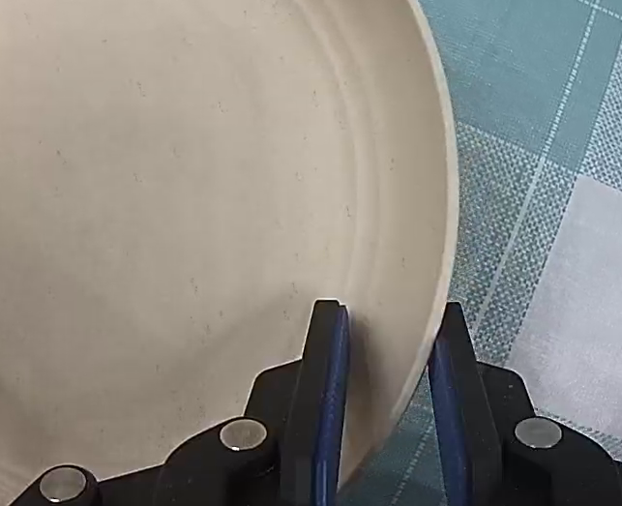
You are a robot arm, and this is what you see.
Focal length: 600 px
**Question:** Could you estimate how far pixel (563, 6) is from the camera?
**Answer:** 18.1 cm

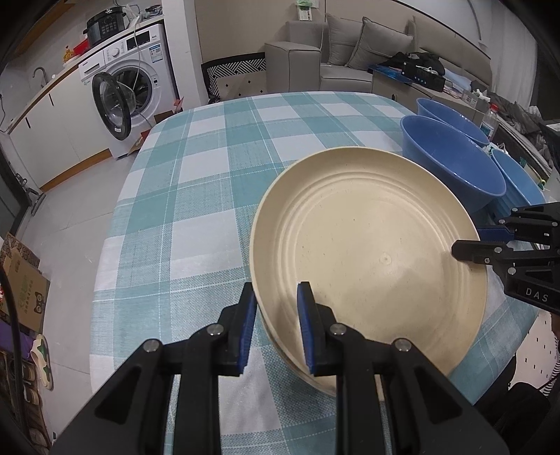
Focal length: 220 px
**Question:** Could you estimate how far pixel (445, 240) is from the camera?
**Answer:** 15.7 cm

